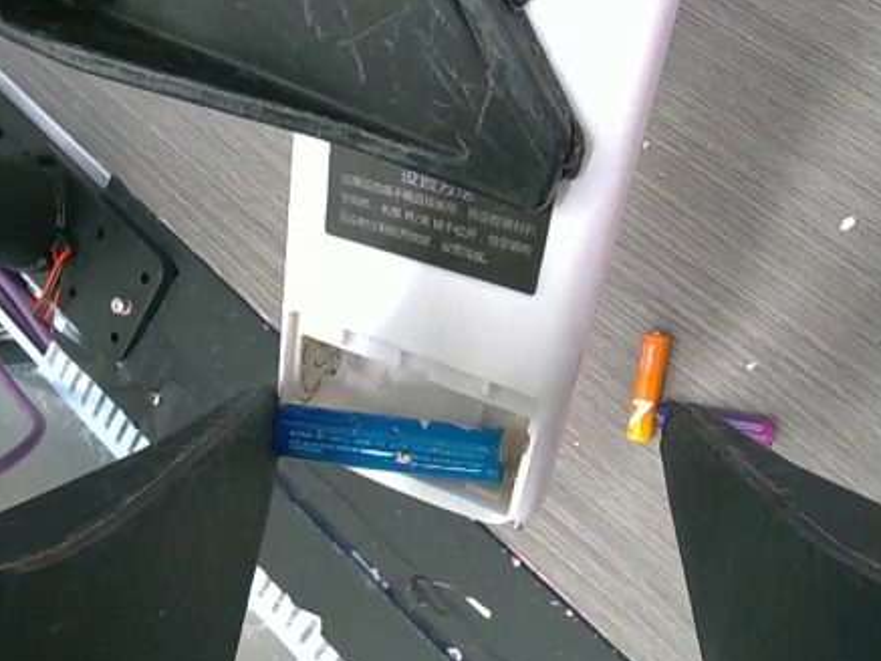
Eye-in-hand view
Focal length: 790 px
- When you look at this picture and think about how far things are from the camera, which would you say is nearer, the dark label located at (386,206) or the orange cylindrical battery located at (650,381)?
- The dark label
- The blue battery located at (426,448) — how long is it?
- 4.1 centimeters
